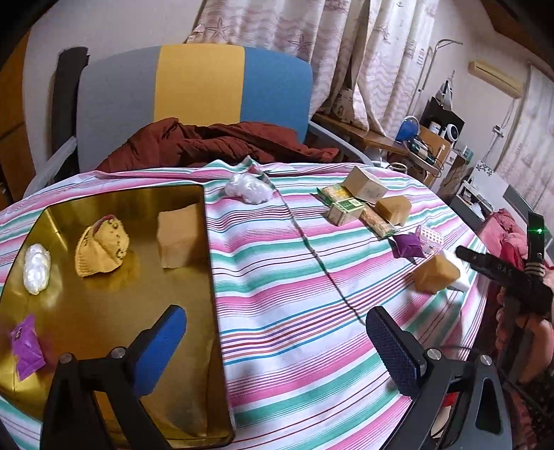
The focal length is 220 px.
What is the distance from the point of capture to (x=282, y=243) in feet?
0.950

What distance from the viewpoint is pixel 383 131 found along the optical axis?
1313 mm

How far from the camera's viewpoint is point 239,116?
2.874 ft

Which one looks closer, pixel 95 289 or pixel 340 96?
pixel 95 289

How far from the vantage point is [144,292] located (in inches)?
7.54

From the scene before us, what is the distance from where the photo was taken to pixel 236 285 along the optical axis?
0.762 feet

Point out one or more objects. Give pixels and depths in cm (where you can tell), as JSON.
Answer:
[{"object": "white block", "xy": [463, 279]}, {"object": "pale tan block", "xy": [180, 240], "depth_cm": 21.0}, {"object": "white crumpled wad", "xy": [37, 268]}, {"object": "purple wrapped packet", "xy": [408, 245], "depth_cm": 32.7}, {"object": "yellow knitted cap", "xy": [101, 248], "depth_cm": 18.0}, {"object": "purple sachet", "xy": [26, 343]}]

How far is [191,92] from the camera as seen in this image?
2.374ft

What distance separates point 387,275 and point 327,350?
6.60 inches

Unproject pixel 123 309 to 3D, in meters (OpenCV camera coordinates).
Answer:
(-0.160, 0.084, 0.169)

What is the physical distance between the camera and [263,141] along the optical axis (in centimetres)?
56.5

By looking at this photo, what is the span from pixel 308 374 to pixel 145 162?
0.515 m

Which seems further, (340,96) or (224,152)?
(340,96)

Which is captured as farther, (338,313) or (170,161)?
(170,161)

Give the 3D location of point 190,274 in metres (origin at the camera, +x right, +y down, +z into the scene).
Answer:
(-0.096, 0.054, 0.222)

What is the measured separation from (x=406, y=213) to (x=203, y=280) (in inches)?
16.29

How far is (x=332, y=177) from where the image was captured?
51.3 cm

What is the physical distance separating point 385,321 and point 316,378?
121 millimetres
